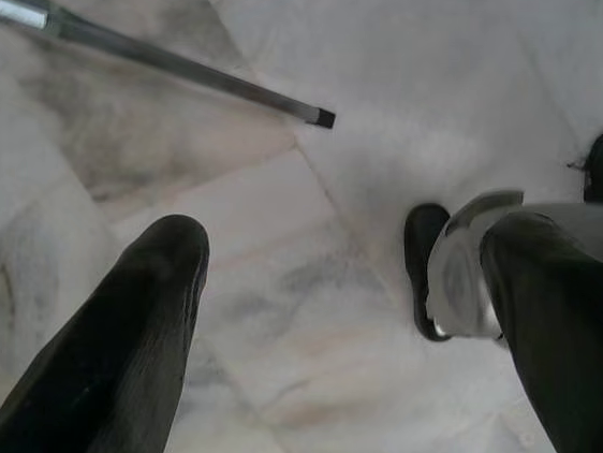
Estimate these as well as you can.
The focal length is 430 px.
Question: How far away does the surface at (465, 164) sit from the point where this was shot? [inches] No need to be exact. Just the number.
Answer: 22

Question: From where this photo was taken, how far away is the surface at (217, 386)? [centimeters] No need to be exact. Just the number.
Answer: 65

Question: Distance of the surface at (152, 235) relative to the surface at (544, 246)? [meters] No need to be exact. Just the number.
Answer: 0.08

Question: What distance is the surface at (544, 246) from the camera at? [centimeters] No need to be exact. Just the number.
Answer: 8

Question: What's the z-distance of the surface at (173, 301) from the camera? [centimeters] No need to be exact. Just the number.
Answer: 7

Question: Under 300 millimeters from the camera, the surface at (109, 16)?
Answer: No

